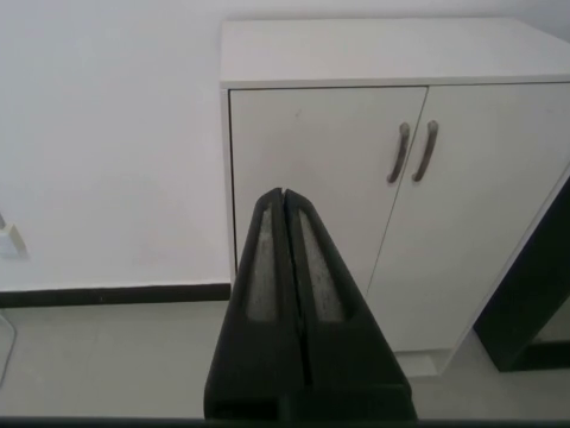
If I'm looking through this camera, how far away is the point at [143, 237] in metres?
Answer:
The camera sees the point at [143, 237] at a depth of 0.914 m.
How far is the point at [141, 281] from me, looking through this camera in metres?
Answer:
The distance from the camera to the point at [141, 281] is 1.012 m.
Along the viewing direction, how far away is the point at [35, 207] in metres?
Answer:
Relative to the camera, the point at [35, 207] sits at a depth of 0.822 m.
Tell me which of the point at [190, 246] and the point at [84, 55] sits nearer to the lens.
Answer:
Of the point at [190, 246] and the point at [84, 55], the camera is closer to the point at [84, 55].
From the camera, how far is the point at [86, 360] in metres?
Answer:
Measured from the camera, the point at [86, 360] is 0.929 m away.
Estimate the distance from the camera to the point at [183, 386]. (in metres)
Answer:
Looking through the camera, the point at [183, 386] is about 0.904 m away.
